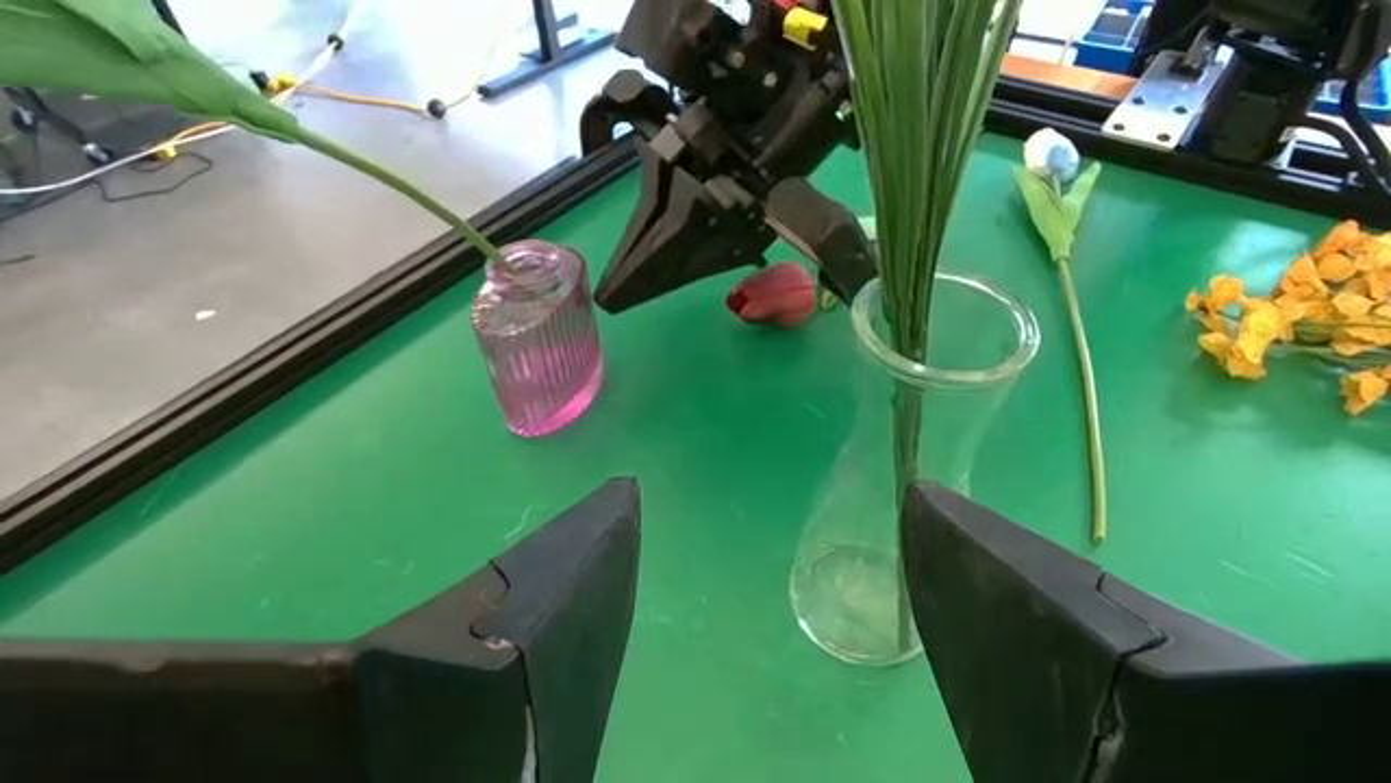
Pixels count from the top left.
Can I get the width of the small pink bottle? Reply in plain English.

Looks like 54 millimetres.

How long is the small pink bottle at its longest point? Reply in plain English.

It measures roughly 91 millimetres.

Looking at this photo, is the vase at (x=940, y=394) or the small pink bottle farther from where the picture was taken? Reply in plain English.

The small pink bottle, I'd say.

